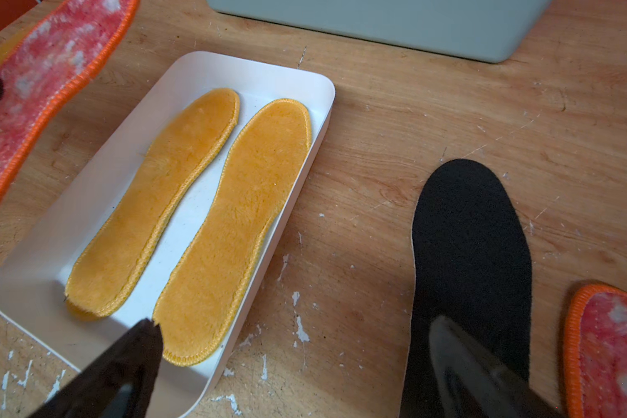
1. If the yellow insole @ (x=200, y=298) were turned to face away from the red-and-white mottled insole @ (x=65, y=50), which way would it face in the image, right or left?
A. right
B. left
A
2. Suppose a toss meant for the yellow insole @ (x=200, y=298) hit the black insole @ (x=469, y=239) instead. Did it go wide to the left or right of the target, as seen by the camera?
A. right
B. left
A
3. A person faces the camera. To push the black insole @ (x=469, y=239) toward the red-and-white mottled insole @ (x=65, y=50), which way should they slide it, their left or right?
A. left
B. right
B
